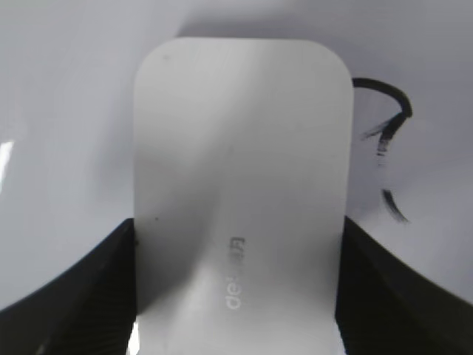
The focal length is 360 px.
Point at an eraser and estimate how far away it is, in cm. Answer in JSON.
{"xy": [241, 134], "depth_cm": 10.5}
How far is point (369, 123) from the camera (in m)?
0.138
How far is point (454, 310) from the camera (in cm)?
6.8
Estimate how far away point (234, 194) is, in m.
0.107
